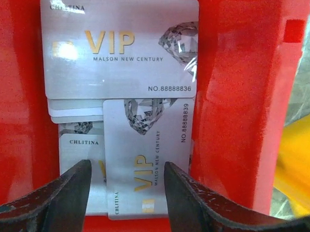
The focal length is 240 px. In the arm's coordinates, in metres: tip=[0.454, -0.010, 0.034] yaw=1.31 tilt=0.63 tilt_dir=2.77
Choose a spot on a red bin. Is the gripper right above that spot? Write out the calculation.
Red bin: at (2, 98)
Spot straight below the gripper: (130, 164)
Gap right in the image ≈ -0.058 m
Gap up in the image ≈ 0.046 m
Image right, in the arm's axes = (cos(yaw), sin(yaw)) = (cos(1.31), sin(1.31)) = (0.258, 0.966)
Image up, in the arm's axes = (-sin(yaw), cos(yaw)) = (-0.966, 0.258)
Move = gap right × image right + gap up × image up = -0.058 × (0.258, 0.966) + 0.046 × (-0.966, 0.258) = (-0.059, -0.044) m
Goal = tip + move = (0.454, -0.010) + (-0.059, -0.044) = (0.395, -0.054) m
Distance to move = √((-0.059)² + (-0.044)²) = 0.074 m
Lined up (within 0.02 m)? 0.074 ≥ 0.02, so no
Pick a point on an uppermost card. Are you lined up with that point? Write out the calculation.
Uppermost card: at (145, 154)
Spot straight below the gripper: (130, 164)
Gap right in the image ≈ 0.009 m
Gap up in the image ≈ 0.006 m
Image right, in the arm's axes = (cos(yaw), sin(yaw)) = (cos(1.31), sin(1.31)) = (0.258, 0.966)
Image up, in the arm's axes = (-sin(yaw), cos(yaw)) = (-0.966, 0.258)
Move = gap right × image right + gap up × image up = 0.009 × (0.258, 0.966) + 0.006 × (-0.966, 0.258) = (-0.003, 0.010) m
Goal = tip + move = (0.454, -0.010) + (-0.003, 0.010) = (0.451, 0.000) m
Distance to move = √((-0.003)² + 0.010²) = 0.010 m
Lined up (within 0.02 m)? 0.010 < 0.02, so yes
